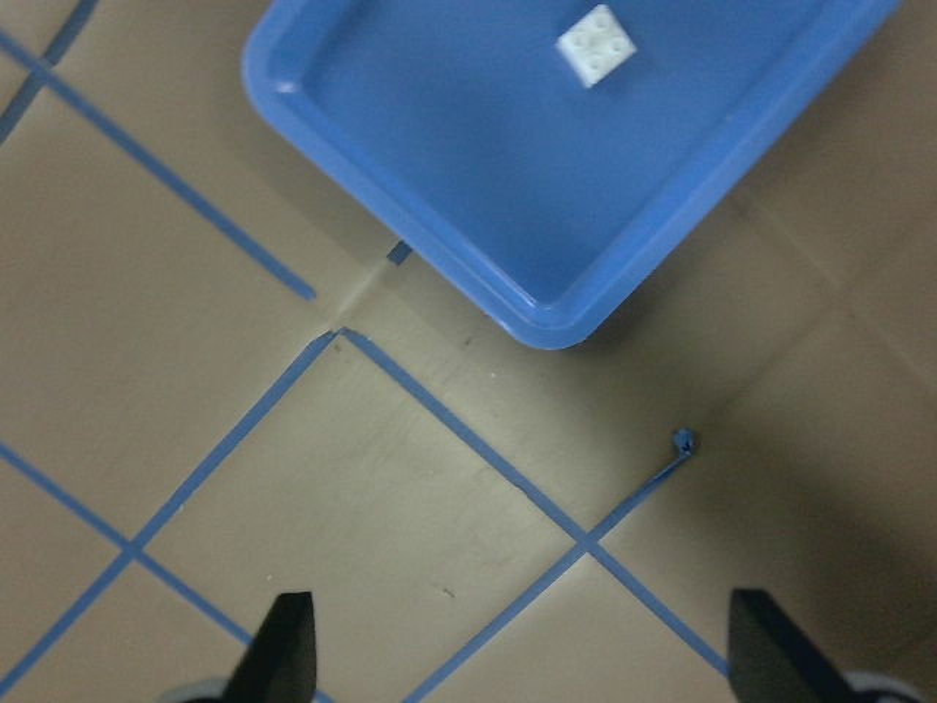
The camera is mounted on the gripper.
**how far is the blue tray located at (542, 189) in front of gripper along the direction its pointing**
about 27.6 centimetres

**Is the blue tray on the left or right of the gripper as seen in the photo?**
right

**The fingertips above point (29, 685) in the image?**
yes

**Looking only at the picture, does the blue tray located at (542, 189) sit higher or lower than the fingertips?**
higher

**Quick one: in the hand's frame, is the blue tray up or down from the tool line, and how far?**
up by 13.2 centimetres

